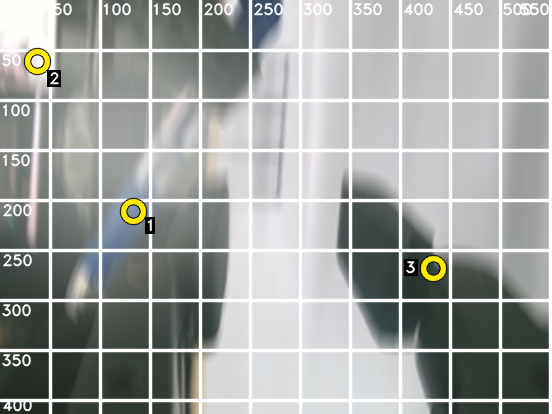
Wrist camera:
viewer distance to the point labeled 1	0.133m
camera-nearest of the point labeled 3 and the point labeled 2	The point labeled 3
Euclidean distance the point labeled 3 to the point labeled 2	1.736m
